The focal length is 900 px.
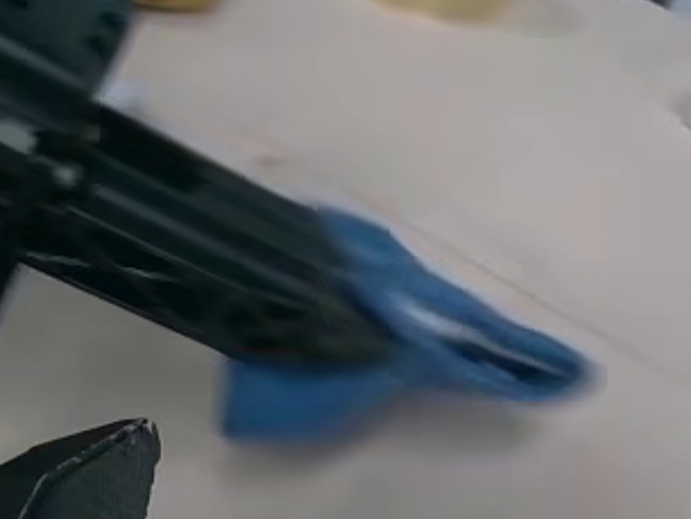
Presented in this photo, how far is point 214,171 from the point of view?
7.32 inches

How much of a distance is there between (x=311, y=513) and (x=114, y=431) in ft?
0.42

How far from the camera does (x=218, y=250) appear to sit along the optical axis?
17.6 cm

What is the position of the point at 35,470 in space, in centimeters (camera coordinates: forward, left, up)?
(7.8, 2.7, -1.9)

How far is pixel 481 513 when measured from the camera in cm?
22.2

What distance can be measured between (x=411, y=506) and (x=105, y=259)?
0.10 m

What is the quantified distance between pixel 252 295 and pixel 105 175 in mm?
37

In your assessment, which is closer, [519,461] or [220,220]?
[220,220]

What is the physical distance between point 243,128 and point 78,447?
0.30 metres

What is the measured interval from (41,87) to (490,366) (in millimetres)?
129

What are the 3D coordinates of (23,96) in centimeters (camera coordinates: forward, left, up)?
(15.5, 5.4, 2.7)

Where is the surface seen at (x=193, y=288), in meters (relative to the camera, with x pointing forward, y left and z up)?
(0.178, 0.030, -0.006)

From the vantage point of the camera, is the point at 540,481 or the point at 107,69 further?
the point at 540,481

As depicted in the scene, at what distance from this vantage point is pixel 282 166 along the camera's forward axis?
356 millimetres

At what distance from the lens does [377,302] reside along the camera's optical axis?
0.21 metres

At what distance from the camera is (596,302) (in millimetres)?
323

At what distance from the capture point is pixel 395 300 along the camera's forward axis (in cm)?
21.3

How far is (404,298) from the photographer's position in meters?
0.21

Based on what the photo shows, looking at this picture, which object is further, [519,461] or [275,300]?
[519,461]

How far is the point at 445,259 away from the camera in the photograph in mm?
326

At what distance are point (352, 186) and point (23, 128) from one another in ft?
0.68
